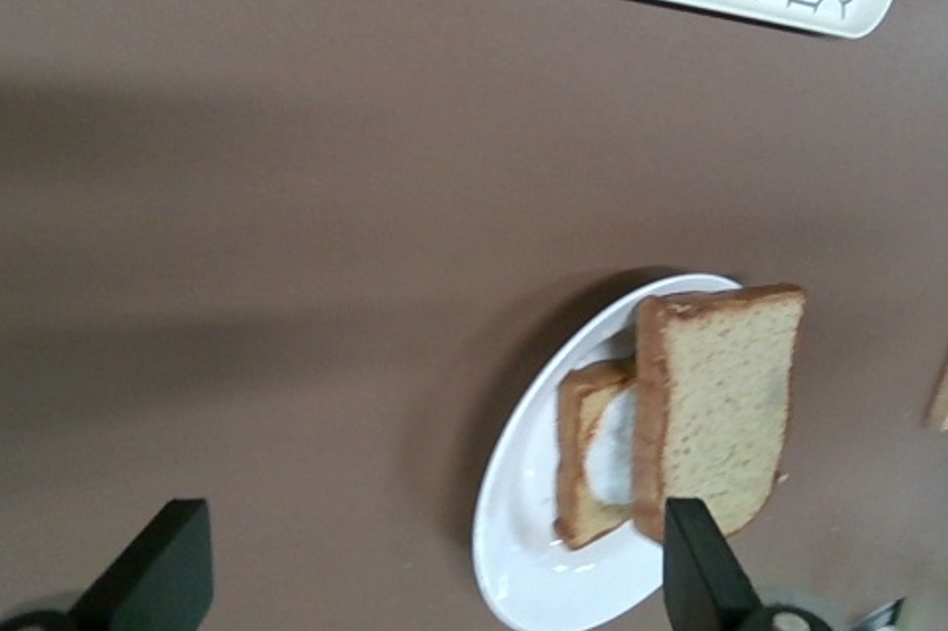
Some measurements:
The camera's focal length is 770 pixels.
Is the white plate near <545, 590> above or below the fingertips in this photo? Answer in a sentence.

In the photo, the white plate near <545, 590> is below the fingertips.

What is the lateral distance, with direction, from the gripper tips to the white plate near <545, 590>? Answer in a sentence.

The side offset from the fingertips to the white plate near <545, 590> works out to 4.2 cm to the right.

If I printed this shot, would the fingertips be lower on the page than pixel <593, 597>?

No.

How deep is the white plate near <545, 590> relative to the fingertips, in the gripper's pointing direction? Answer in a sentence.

In the gripper's forward direction, the gap from the tips to the white plate near <545, 590> measures 25.0 cm.

